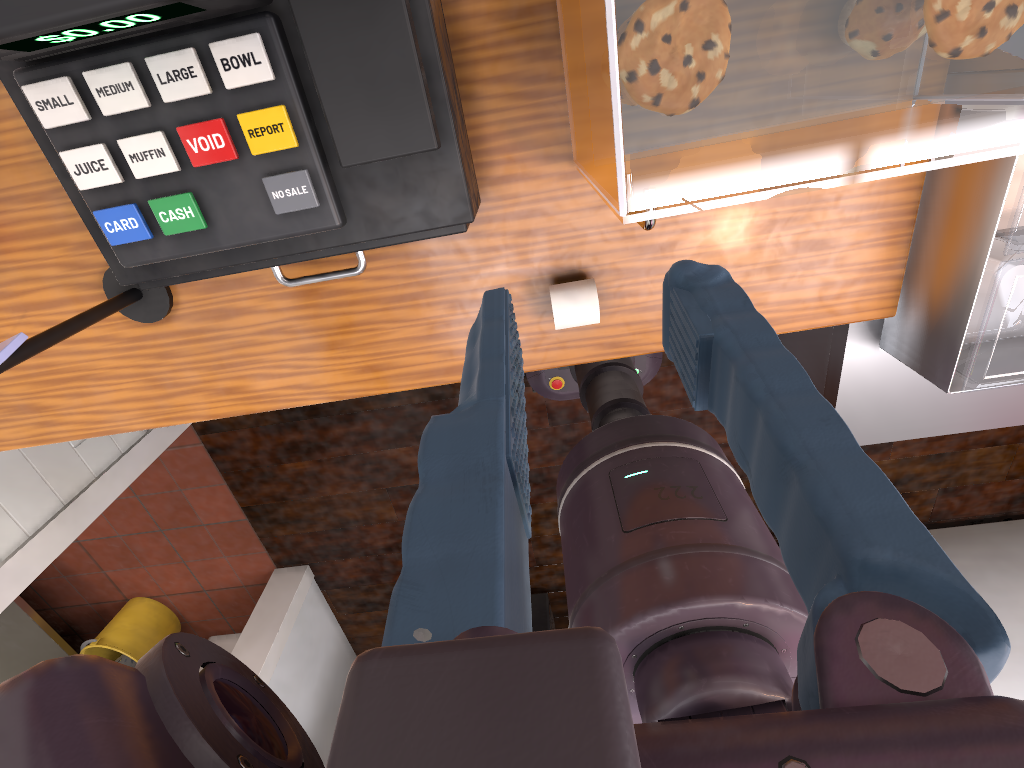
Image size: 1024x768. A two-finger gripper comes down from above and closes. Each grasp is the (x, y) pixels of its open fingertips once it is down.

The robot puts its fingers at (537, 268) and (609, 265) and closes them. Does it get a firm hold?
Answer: No

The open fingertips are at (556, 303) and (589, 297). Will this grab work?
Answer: No

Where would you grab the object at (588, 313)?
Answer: [[542, 304], [603, 296]]

